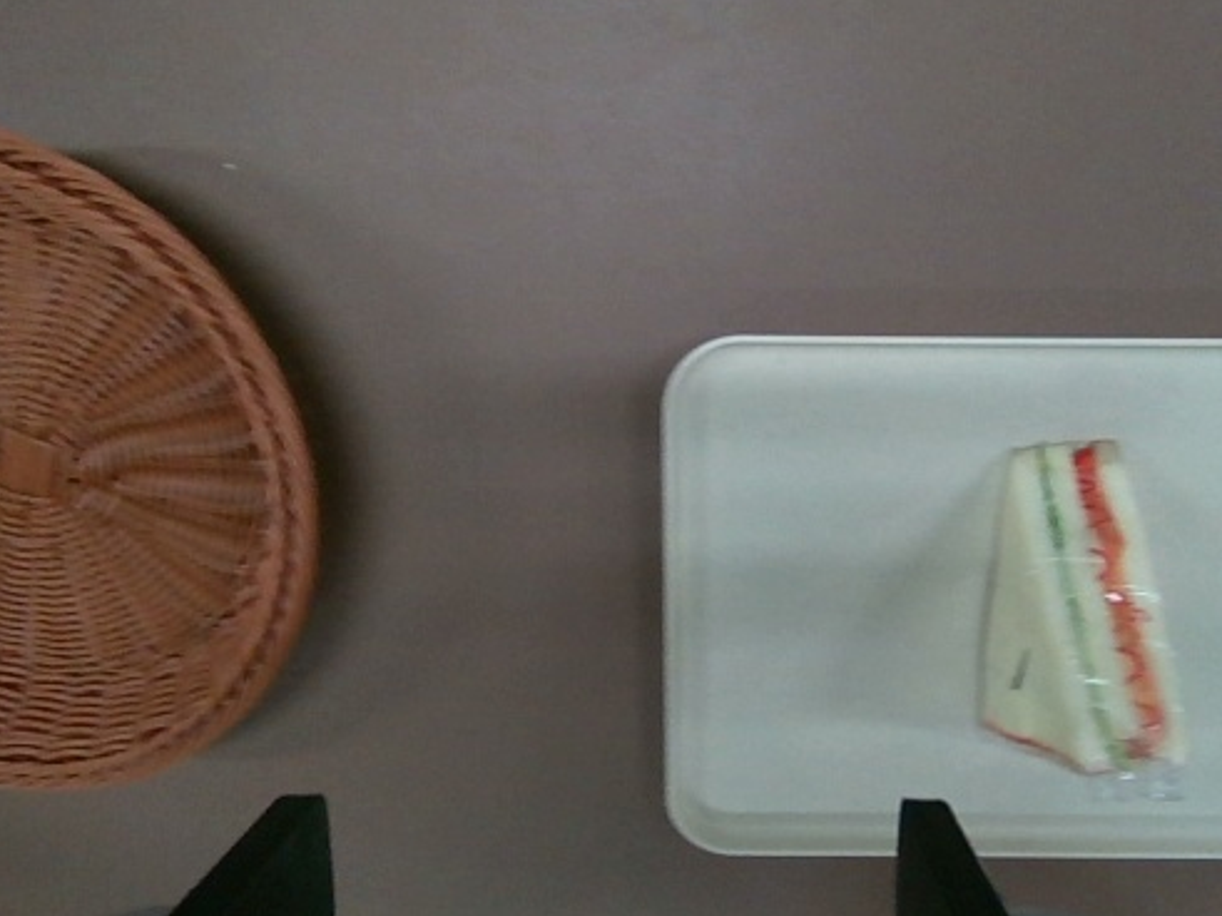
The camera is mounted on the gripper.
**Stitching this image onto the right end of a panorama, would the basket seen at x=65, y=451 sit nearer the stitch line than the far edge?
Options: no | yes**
yes

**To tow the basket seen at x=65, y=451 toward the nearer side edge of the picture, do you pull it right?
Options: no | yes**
no

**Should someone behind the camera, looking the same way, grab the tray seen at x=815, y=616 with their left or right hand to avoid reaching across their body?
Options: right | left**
right

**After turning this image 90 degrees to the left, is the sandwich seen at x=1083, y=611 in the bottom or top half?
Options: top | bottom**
top

